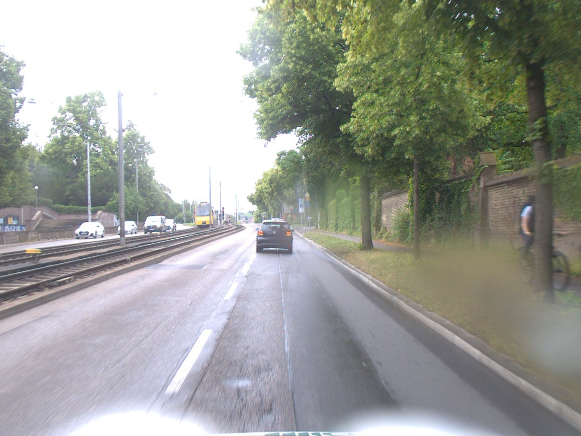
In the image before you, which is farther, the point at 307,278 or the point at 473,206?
the point at 473,206

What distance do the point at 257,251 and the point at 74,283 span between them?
13.6m

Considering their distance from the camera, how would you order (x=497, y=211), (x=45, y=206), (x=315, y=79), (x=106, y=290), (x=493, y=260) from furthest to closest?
(x=45, y=206) → (x=315, y=79) → (x=497, y=211) → (x=493, y=260) → (x=106, y=290)

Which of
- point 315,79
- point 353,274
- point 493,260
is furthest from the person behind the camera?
point 315,79

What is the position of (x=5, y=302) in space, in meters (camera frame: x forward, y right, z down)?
(10.46, -5.13, 1.44)

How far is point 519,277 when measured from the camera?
11.9 meters

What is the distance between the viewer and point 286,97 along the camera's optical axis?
21.7 m

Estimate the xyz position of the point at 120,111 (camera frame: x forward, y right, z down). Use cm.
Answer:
(2918, -850, -508)

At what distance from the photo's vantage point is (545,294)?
28.3 feet

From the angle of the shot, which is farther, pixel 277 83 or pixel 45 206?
pixel 45 206

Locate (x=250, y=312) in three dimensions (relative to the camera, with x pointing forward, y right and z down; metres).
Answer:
(9.30, -0.64, 1.43)

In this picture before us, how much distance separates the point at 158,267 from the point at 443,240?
36.1 ft

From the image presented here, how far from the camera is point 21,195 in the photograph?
61.6 meters

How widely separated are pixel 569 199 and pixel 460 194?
24.2 feet

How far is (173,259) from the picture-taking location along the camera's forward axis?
66.5ft

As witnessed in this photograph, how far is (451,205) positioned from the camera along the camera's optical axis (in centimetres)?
2236

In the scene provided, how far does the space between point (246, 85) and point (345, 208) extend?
77.7 ft

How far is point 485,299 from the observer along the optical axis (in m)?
9.08

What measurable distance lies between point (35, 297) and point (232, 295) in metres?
3.52

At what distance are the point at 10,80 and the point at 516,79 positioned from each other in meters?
41.4

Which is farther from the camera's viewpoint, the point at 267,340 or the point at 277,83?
the point at 277,83

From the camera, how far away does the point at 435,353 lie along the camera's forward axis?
683 centimetres

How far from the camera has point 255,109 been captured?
75.6 feet
